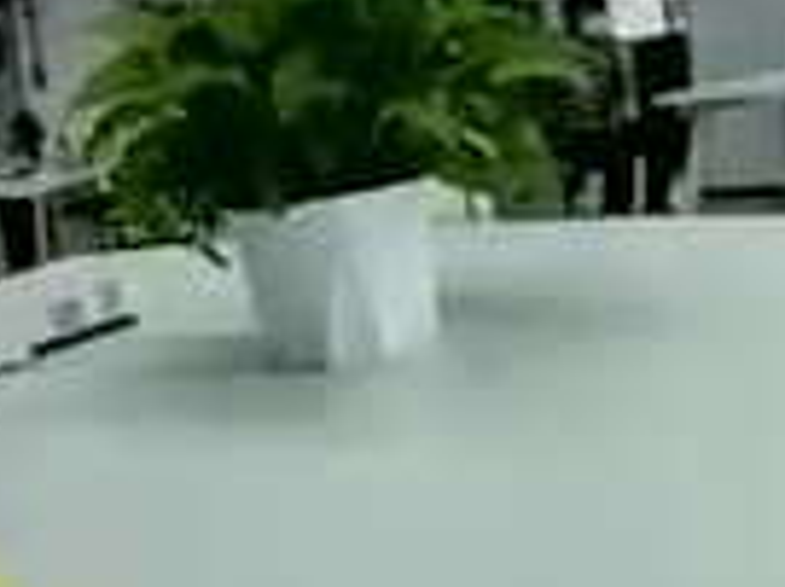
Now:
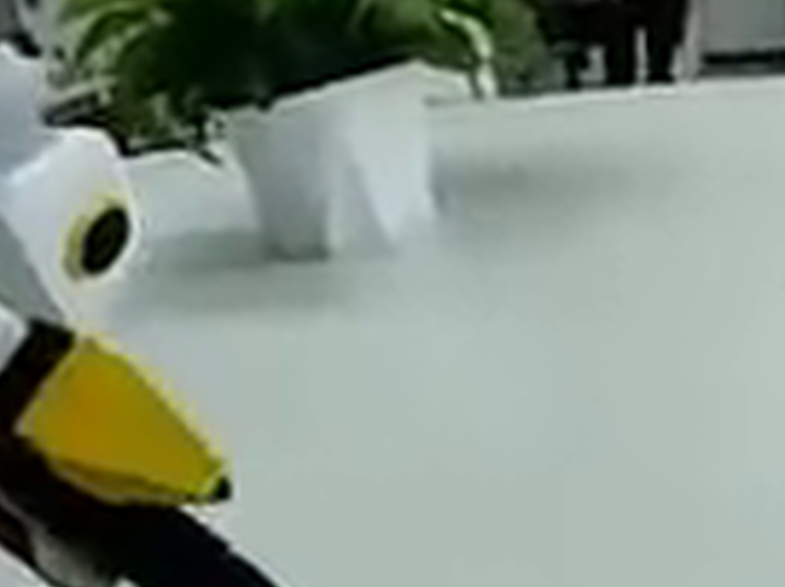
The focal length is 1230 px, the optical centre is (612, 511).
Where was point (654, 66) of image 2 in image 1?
[652, 197]
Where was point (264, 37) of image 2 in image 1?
[281, 142]
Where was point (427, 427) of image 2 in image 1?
[431, 559]
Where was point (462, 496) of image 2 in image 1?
out of view
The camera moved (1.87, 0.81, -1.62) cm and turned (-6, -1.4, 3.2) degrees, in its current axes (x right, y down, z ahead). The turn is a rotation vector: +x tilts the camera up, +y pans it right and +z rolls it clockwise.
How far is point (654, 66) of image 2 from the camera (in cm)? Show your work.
Same point in image 1: (652, 197)
Lens distortion: too large to triangulate
Estimated depth ≈ 472.3 cm
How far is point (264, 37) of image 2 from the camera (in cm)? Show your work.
Same point in image 1: (281, 142)
Lens distortion: too large to triangulate
Estimated depth ≈ 80.7 cm
